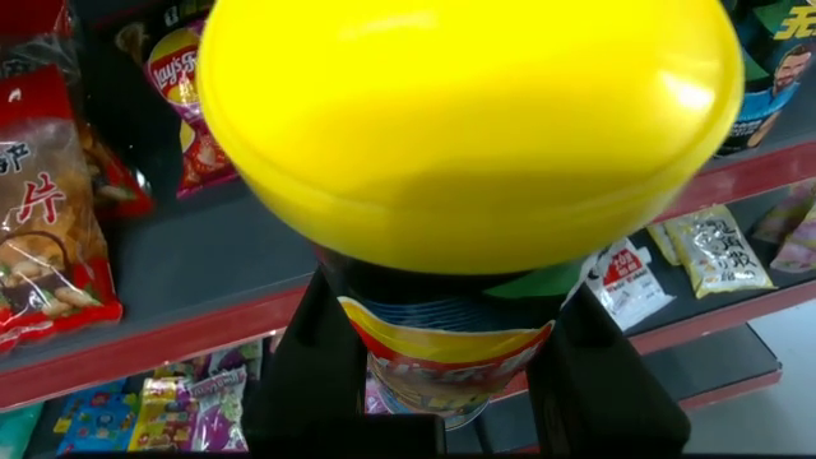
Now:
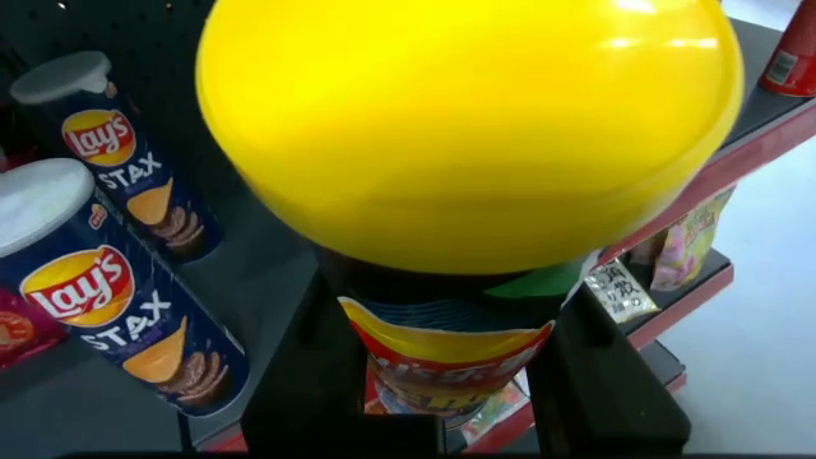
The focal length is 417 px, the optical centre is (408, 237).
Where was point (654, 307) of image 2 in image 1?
[770, 285]
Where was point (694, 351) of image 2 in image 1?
[795, 356]
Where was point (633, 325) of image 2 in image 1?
[739, 297]
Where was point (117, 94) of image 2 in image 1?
out of view
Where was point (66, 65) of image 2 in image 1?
out of view
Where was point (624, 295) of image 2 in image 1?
[737, 265]
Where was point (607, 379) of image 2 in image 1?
on the gripper
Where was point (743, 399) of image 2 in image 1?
out of view
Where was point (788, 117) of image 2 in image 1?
out of view
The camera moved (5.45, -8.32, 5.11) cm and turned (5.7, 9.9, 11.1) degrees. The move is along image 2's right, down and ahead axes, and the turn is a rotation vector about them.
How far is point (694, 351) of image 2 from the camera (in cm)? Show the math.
Same point in image 1: (795, 356)
Lens distortion: small
With the camera's turn undone = (795, 356) rotated by (-5.7, -9.9, -11.1) degrees = (702, 320)
Shift in y = 320 − 351 = -31 px
Pixels from centre = 320 − 237 = 83 px
Depth = (focal length × move down − pixels from centre × move ahead) ÷ shift = (417 × (-8.32) − 83 × 5.11) ÷ (-31) = (-3469.44 − 424.13) ÷ (-31) = -3893.57 ÷ (-31) = 125.6 cm
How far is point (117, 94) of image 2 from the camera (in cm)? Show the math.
Same point in image 1: out of view, so can't triangulate
Estimated depth ≈ 34.3 cm
